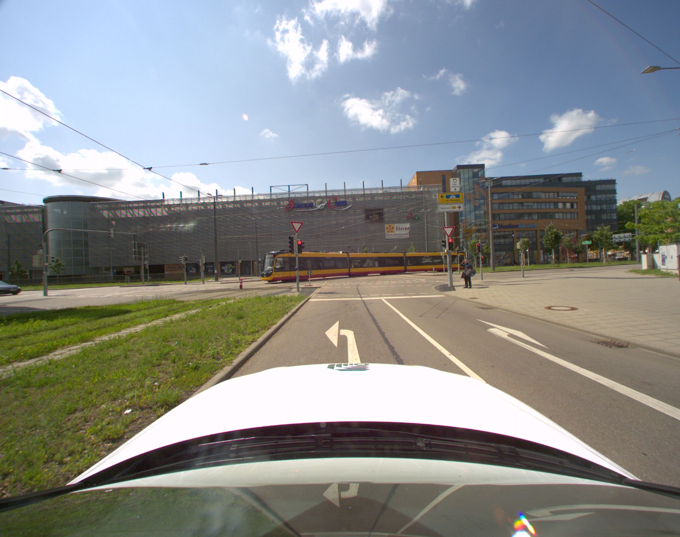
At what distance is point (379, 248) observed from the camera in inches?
2813

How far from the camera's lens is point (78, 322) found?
769 centimetres

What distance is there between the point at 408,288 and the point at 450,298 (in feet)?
18.2

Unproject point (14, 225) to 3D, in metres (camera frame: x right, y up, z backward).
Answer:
(-98.04, 11.99, -75.42)

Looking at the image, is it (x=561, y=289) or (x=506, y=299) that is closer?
(x=506, y=299)

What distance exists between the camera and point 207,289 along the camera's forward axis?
2244cm

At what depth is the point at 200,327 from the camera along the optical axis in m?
6.44

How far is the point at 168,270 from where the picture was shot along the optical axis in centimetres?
7415

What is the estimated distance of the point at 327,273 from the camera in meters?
32.2

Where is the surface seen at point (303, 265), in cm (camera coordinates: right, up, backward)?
(-469, 14, -2921)

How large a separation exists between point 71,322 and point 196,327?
4.66 metres

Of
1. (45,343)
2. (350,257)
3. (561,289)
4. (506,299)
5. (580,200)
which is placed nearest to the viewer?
(45,343)

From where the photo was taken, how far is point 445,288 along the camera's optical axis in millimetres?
16046

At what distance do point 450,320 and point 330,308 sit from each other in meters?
4.28

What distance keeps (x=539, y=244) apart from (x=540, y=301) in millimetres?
85810

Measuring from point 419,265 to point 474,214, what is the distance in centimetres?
4406

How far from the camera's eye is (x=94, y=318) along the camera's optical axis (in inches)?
326

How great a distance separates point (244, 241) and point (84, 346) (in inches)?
2856

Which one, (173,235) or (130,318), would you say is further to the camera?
(173,235)

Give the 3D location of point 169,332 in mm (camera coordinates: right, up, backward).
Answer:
(-4206, -1539, -6093)

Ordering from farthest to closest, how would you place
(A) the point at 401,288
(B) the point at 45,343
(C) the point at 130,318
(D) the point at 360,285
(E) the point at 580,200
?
(E) the point at 580,200, (D) the point at 360,285, (A) the point at 401,288, (C) the point at 130,318, (B) the point at 45,343

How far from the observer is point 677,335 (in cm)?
479

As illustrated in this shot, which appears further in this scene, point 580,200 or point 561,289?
point 580,200
